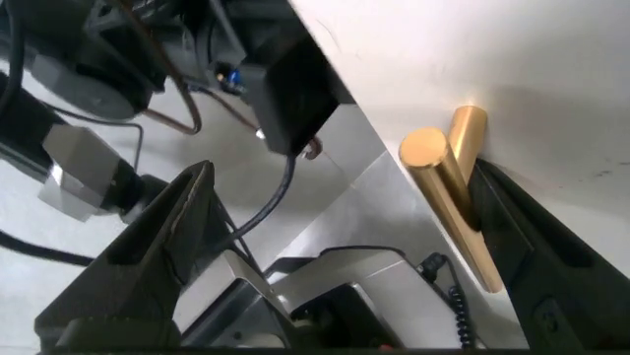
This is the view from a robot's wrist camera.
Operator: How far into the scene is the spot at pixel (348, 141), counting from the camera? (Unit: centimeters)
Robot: 86.2 centimetres
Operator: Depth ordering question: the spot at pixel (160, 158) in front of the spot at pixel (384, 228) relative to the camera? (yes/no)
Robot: Yes
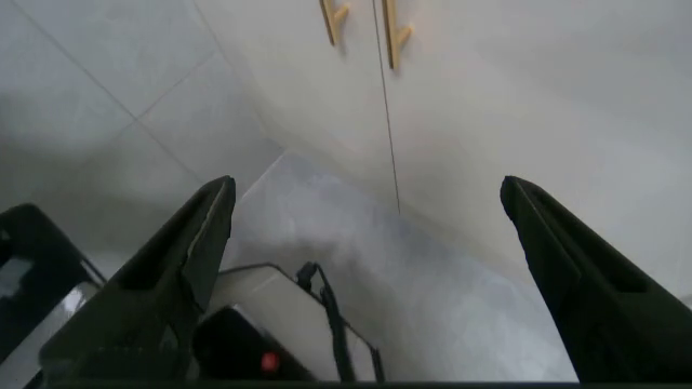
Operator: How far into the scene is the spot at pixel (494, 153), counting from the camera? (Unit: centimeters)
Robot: 38.8 centimetres
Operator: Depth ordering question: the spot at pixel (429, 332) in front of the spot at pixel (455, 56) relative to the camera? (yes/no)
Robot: No
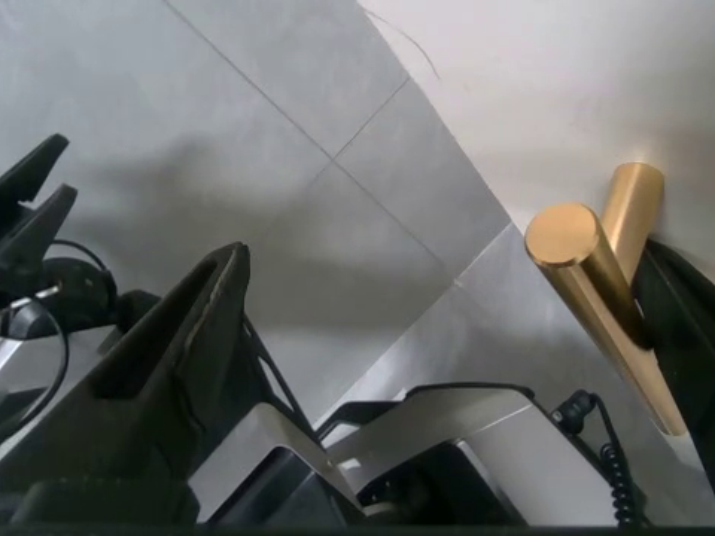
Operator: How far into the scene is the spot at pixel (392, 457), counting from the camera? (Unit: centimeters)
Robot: 64.7 centimetres
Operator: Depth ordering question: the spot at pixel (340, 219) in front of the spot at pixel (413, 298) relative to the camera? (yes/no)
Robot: Yes
